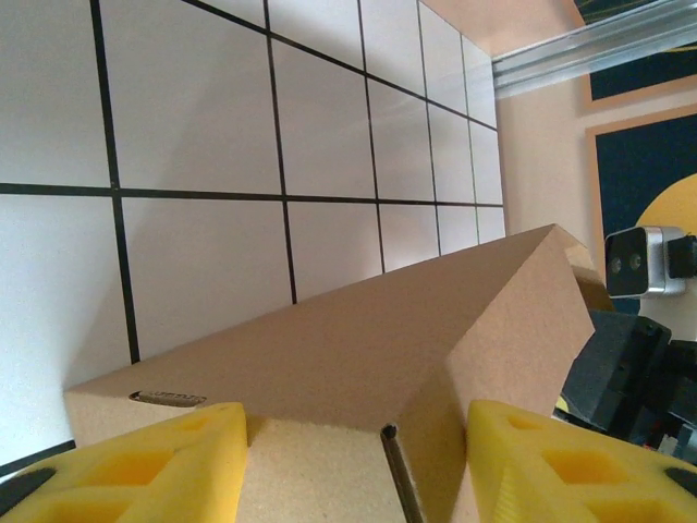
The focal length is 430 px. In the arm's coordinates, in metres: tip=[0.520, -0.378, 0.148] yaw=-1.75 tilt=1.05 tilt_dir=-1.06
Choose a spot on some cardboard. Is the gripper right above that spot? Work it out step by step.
Cardboard: pixel (393, 351)
Spot straight below the gripper: (352, 420)
Offset right in the image ≈ 0.022 m
Offset up in the image ≈ 0.014 m
Image right, in the arm's axes = (cos(yaw), sin(yaw)) = (cos(-1.75), sin(-1.75)) = (-0.178, -0.984)
Image up, in the arm's axes = (-sin(yaw), cos(yaw)) = (0.984, -0.178)
Move = offset right * image right + offset up * image up = 0.022 * (-0.178, -0.984) + 0.014 * (0.984, -0.178) = (0.010, -0.024) m
Goal = tip + move = (0.520, -0.378) + (0.010, -0.024) = (0.530, -0.402) m
Length of the move = sqrt(0.010^2 + (-0.024)^2) = 0.026 m
Lined up (within 0.02 m)? 0.026 >= 0.02, so no
